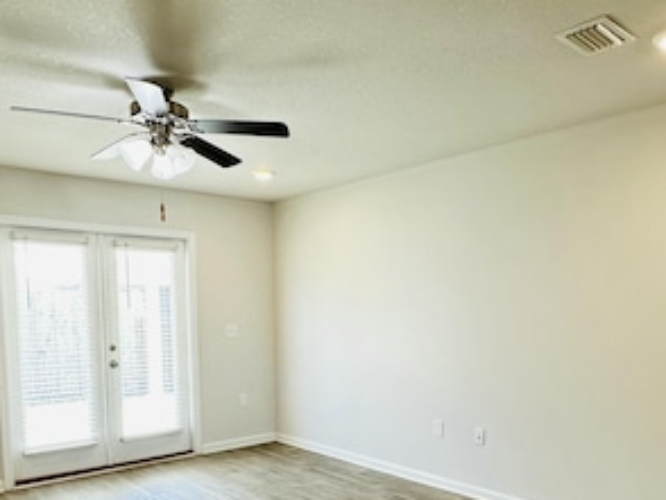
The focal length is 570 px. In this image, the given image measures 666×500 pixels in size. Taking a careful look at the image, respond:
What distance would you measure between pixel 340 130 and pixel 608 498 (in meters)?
2.83

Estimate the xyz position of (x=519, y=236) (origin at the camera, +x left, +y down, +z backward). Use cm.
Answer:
(-127, -5, -391)

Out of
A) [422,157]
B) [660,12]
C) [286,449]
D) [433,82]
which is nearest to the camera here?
[660,12]

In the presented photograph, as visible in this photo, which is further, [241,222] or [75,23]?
[241,222]

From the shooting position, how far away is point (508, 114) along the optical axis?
350 centimetres

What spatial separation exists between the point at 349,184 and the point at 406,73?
2371mm

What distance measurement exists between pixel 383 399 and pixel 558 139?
95.2 inches

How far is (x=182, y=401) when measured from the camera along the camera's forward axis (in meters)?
5.36

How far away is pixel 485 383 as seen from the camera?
398 centimetres

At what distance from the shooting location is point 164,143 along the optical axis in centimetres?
304

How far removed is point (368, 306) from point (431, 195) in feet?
3.66

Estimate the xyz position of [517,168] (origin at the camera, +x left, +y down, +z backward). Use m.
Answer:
(-1.24, -0.50, -3.97)

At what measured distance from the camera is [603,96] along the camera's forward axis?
3.21 meters

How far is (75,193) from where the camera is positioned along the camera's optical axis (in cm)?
495

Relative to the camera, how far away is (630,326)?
3284 mm

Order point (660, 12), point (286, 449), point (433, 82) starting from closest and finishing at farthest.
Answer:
point (660, 12), point (433, 82), point (286, 449)

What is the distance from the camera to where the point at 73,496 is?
163 inches

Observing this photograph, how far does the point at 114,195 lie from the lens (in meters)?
5.15

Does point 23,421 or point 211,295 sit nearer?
point 23,421

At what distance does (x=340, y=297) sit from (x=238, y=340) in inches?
49.0

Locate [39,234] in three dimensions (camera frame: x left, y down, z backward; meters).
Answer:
(2.36, -0.07, -4.74)

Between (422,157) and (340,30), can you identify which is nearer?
(340,30)

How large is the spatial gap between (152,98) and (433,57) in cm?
126
